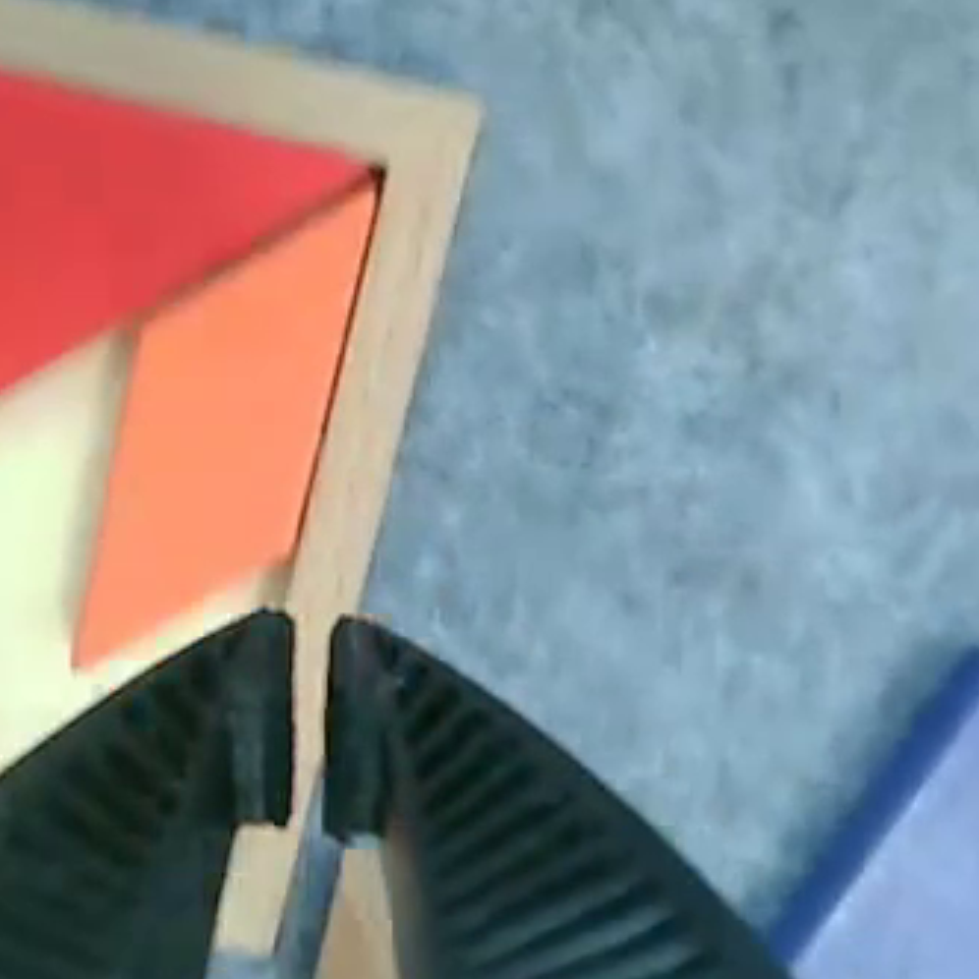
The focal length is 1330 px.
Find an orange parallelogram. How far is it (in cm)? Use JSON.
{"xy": [222, 429], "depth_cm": 17.0}
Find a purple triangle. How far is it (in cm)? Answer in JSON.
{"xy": [936, 877], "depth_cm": 18.4}
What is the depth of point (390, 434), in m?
0.171
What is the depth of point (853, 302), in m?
0.175
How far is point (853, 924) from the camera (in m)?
0.188
